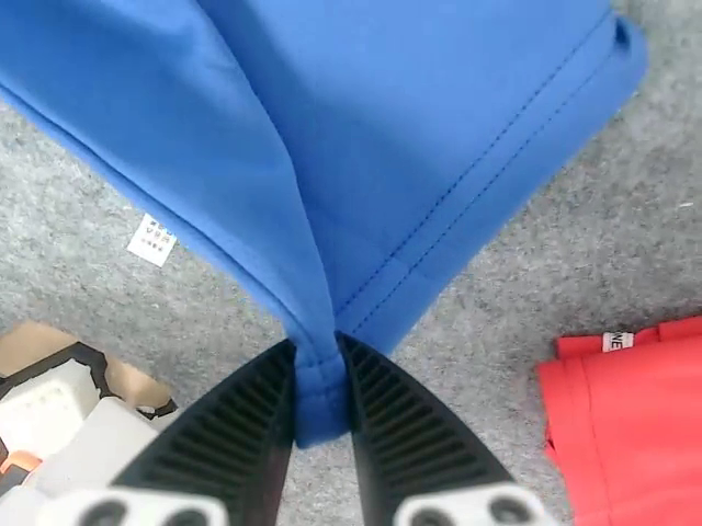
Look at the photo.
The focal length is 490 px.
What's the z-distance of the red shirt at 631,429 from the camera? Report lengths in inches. ~7.4 in
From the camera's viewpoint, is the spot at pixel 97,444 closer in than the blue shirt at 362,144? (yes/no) No
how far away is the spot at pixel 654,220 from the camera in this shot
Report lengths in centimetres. ~17.2 cm
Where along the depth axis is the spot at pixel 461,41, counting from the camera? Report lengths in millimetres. ~140 mm
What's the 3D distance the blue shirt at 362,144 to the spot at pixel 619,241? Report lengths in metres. ~0.099 m
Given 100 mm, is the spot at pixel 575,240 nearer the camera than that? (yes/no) No
